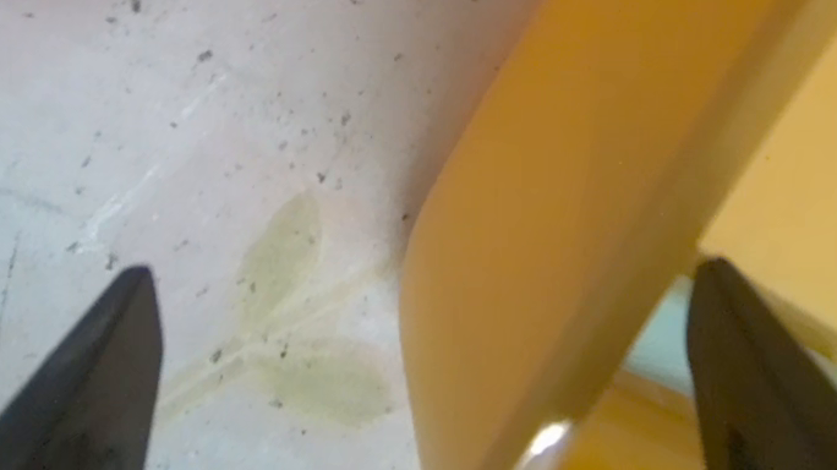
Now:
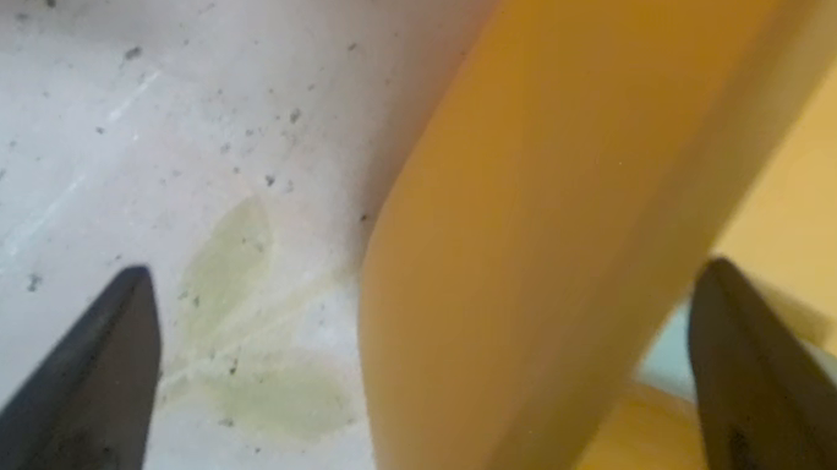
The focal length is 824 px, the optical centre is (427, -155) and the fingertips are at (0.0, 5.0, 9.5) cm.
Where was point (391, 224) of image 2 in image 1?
[428, 222]
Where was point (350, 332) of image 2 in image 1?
[391, 324]
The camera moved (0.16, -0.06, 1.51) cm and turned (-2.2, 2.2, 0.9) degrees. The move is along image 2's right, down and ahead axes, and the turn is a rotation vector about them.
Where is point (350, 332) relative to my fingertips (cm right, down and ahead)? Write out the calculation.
Same point in image 1: (391, 324)
Lens distortion: small
Without the rotation = (391, 324) rotated by (2.2, -2.2, -0.9) degrees = (367, 284)
Parallax in y = 284 − 332 = -48 px
Pixels from centre = 284 − (-155) = 439 px
Depth = (focal length × move down − pixels from centre × move ahead) ÷ parallax = (824 × (-0.06) − 439 × 1.51) ÷ (-48) = (-49.44 − 662.89) ÷ (-48) = -712.33 ÷ (-48) = 14.8 cm
Right of the camera ≈ -1.4 cm
Down from the camera ≈ 8.2 cm
From the fingertips = (right, down, depth) − fingertips = (-1.4, 8.2, 14.8) − (0.0, 5.0, 9.5) = (-1.4, 3.2, 5.3) cm
Is that point where the fingertips would close? no
